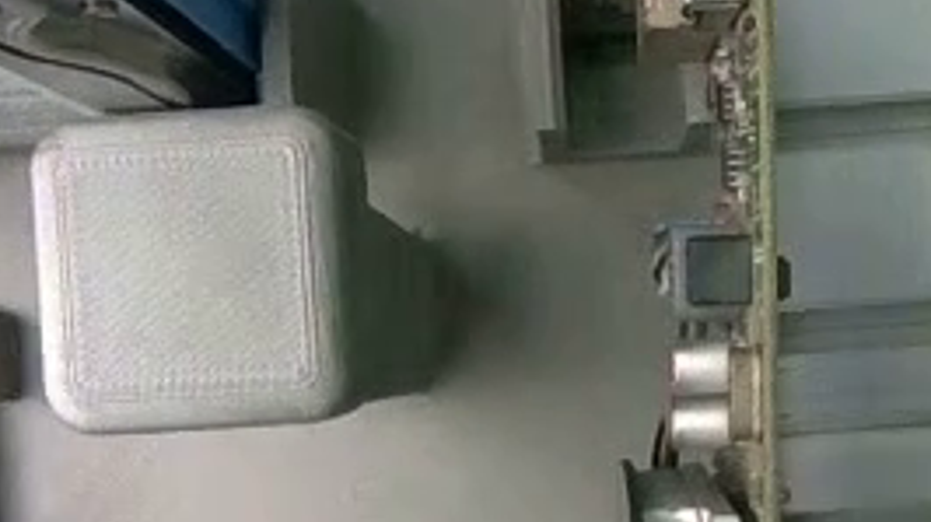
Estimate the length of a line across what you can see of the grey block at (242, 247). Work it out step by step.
Real size ≈ 2.9 cm
Endpoints: (234, 111), (253, 426)
Size in pixels = √((253 - 234)² + (426 - 111)²) = 316 px
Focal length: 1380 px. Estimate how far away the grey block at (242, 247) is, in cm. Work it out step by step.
Depth = focal length · real size / size in pixels = 1380 · 2.9 / 316 = 12.7 cm
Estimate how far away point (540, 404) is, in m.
0.268
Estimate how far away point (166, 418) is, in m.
0.127
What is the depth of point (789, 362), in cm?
27.3
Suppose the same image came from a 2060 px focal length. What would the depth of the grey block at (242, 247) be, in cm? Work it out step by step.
Depth = focal length · real size / size in pixels = 2060 · 2.9 / 316 = 18.9 cm
